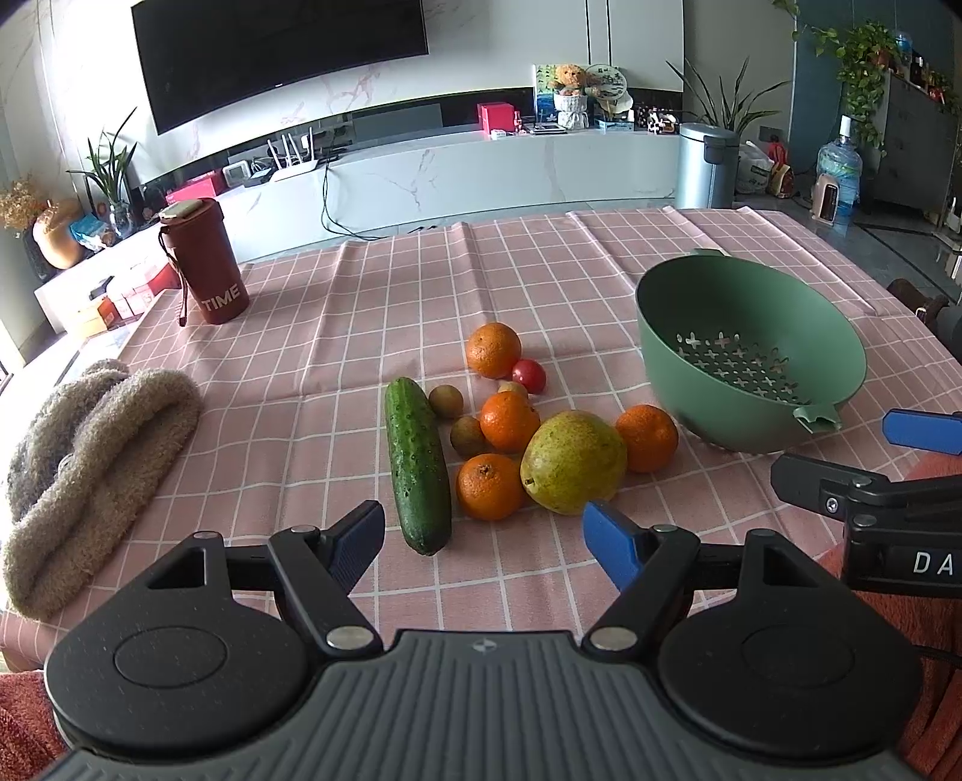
Prompt: depth of the cucumber seen at (415, 461)
(Unit: millimetres) Roughly is fine. Return JSON.
Response: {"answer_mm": 279}

Prompt: Identify whichever of the pink checked cloth seen at (361, 337) and the pear seen at (573, 461) lies farther from the camera. Return JSON.
Response: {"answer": "pink checked cloth"}

Prompt: How wide is the cucumber seen at (415, 461) where the fingers would close on it? (Unit: millimetres) Roughly is fine. Return JSON.
Response: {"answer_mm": 36}

Prompt: Which of these is closer to the viewer: the small red tomato seen at (529, 376) or the red cup seen at (200, 265)? Return JSON.
Response: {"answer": "small red tomato"}

